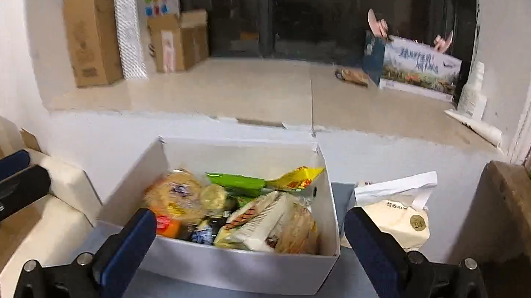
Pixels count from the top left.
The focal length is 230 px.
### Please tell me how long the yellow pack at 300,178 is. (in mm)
About 74 mm.

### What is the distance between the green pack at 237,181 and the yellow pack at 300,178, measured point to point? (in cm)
About 8.5 cm.

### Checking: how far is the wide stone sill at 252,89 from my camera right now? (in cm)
About 55.7 cm.

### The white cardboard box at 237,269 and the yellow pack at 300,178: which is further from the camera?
The yellow pack.

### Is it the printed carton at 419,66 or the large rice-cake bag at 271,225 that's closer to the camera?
The large rice-cake bag.

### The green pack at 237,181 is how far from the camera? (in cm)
About 30.4 cm.

